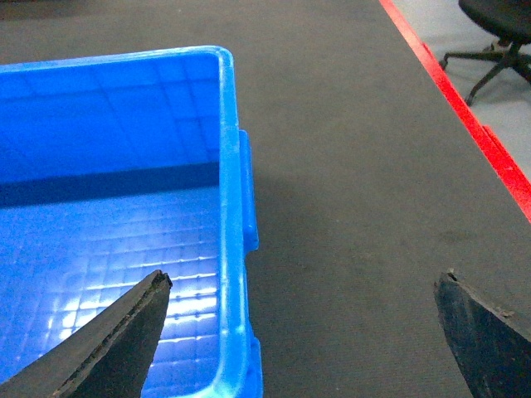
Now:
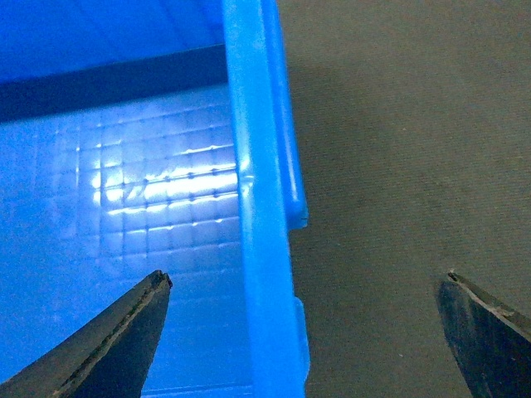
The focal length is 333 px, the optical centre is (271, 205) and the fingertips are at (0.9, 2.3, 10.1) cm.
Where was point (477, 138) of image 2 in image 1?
[387, 227]
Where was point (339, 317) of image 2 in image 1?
[288, 356]
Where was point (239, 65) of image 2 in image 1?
[224, 155]
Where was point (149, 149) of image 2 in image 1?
[151, 228]
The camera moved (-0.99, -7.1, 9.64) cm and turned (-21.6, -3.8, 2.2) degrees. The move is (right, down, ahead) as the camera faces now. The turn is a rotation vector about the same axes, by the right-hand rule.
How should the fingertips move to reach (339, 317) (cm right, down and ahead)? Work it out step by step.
Same point in image 1: (288, 356)
Lens distortion: small
Without the rotation = (288, 356) rotated by (21.6, 3.8, -2.2) degrees = (311, 221)
Parallax in y = 221 − 317 = -96 px
Pixels from centre = 221 − 205 = 16 px
Depth = (focal length × move down − pixels from centre × move ahead) / parallax = (333 × (-7.1) − 16 × 9.64) / (-96) = (-2364.3 − 154.24) / (-96) = -2518.54 / (-96) = 26.2 cm
Right of the camera = (x − centre x) × depth / focal length = (339 − 271) × 26.2 / 333 = 5.4 cm
Down from the camera = (y − centre y) × depth / focal length = (317 − 205) × 26.2 / 333 = 8.8 cm
From the fingertips = (right, down, depth) − fingertips = (5.4, 8.8, 26.2) − (0.9, 2.3, 10.1) = (4.5, 6.5, 16.1) cm
Is that point where the fingertips would close? no
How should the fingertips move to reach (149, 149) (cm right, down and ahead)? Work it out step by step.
Same point in image 1: (151, 228)
Lens distortion: small
Without the rotation = (151, 228) rotated by (21.6, 3.8, -2.2) degrees = (170, 104)
Parallax in y = 104 − 149 = -45 px
Pixels from centre = 104 − 205 = -101 px
Depth = (focal length × move down − pixels from centre × move ahead) / parallax = (333 × (-7.1) − (-101) × 9.64) / (-45) = (-2364.3 − (-973.64)) / (-45) = -1390.66 / (-45) = 30.9 cm
Right of the camera = (x − centre x) × depth / focal length = (149 − 271) × 30.9 / 333 = -11.3 cm
Down from the camera = (y − centre y) × depth / focal length = (149 − 205) × 30.9 / 333 = -5.2 cm
From the fingertips = (right, down, depth) − fingertips = (-11.3, -5.2, 30.9) − (0.9, 2.3, 10.1) = (-12.2, -7.5, 20.8) cm
Is that point where the fingertips would close? no
